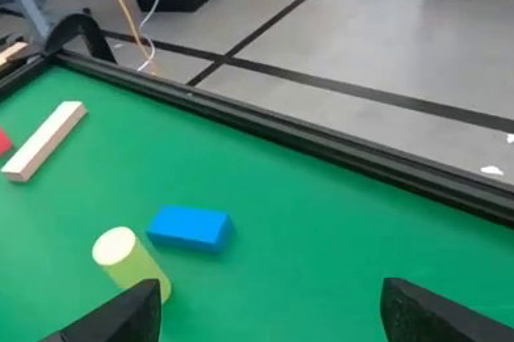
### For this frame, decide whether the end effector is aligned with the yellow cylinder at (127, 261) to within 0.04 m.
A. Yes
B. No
B.

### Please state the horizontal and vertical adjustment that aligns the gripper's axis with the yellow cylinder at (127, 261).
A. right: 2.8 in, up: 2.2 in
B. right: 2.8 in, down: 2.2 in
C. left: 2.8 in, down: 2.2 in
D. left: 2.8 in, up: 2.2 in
C.

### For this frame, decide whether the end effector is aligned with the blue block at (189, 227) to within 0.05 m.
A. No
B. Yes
A.

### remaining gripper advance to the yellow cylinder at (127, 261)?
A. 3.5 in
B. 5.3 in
B.

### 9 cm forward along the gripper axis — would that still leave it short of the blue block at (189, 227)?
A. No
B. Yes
B.

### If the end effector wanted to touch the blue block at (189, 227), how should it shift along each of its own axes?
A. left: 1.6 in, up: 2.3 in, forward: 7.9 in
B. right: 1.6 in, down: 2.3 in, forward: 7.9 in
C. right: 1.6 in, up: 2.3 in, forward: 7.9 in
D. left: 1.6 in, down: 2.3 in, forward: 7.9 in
D.

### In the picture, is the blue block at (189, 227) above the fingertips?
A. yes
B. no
A.

